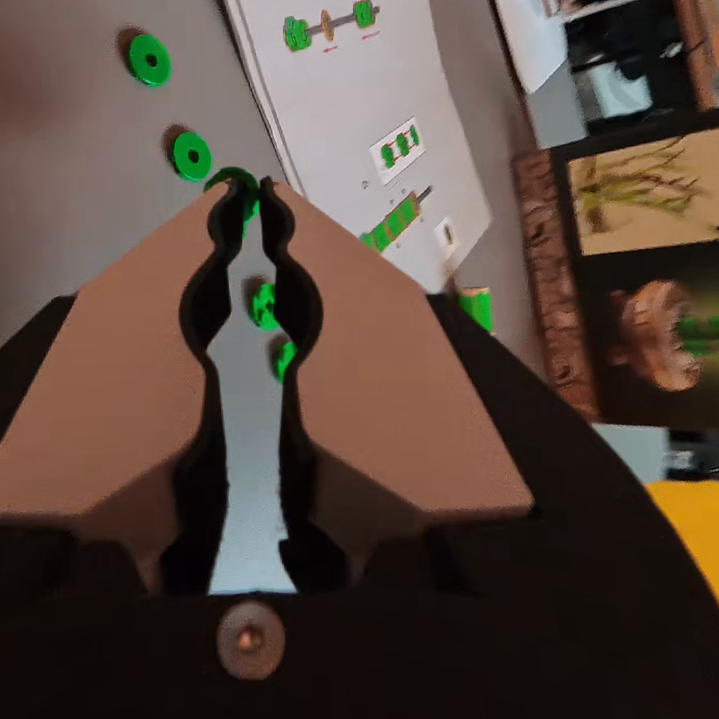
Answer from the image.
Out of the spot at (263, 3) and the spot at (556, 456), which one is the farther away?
The spot at (263, 3)
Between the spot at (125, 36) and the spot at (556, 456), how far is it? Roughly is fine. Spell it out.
Sixteen centimetres
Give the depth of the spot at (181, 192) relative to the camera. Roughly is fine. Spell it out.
Seventeen centimetres
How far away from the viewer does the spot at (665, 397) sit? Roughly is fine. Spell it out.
Forty-two centimetres
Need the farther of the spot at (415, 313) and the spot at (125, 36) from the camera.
The spot at (125, 36)
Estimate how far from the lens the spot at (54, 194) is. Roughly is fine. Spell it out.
Fourteen centimetres
